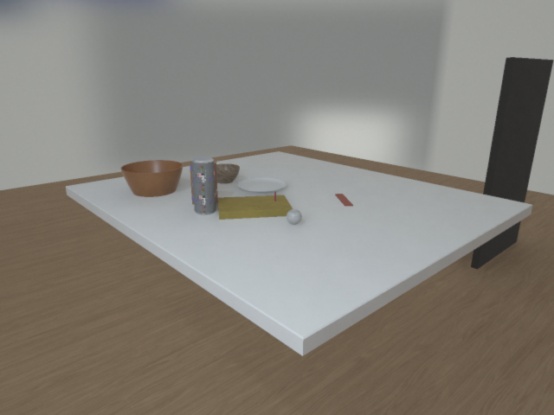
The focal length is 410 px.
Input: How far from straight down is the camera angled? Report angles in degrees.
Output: 72
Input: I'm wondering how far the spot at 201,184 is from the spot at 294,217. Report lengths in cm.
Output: 23.8
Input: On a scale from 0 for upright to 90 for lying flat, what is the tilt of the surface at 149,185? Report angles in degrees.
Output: 20
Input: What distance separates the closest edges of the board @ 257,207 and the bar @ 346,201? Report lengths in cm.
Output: 14.9
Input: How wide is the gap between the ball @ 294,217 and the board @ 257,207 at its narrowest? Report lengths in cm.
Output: 3.8
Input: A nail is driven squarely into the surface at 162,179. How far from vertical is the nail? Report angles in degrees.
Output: 73
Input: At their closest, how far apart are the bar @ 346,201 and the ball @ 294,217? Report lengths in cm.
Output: 17.5
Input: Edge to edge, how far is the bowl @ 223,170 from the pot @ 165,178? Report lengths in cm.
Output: 9.0
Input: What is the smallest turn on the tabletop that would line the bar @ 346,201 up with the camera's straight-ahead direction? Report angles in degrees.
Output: 7
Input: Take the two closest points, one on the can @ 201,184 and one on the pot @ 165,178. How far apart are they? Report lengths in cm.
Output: 14.4
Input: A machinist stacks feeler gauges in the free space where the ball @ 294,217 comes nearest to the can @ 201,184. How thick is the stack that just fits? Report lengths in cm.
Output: 18.8
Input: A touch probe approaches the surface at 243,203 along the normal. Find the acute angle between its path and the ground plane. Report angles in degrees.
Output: 90
